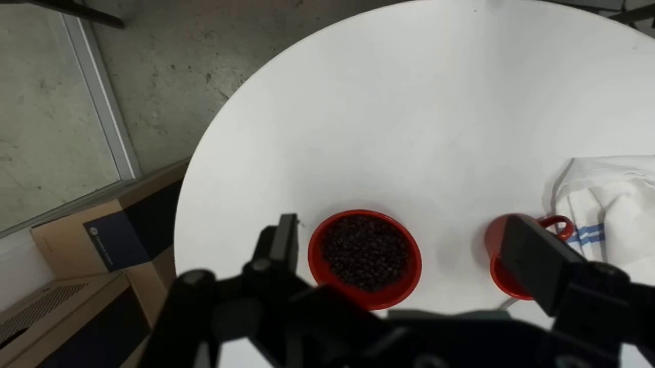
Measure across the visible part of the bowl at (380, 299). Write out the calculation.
True span ≈ 16.2 cm
Edge pixels: (314, 231), (417, 282)
Span in the image = √((417 - 314)² + (282 - 231)²) = 115 px
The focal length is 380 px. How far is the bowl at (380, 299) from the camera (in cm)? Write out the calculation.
Depth = focal length · true span / span in the image = 380 · 16.2 / 115 = 53.5 cm
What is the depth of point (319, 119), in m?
0.546
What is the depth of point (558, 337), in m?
0.081
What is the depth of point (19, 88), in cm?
175.1
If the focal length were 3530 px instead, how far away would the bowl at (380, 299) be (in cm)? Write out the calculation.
Depth = focal length · true span / span in the image = 3530 · 16.2 / 115 = 497.3 cm
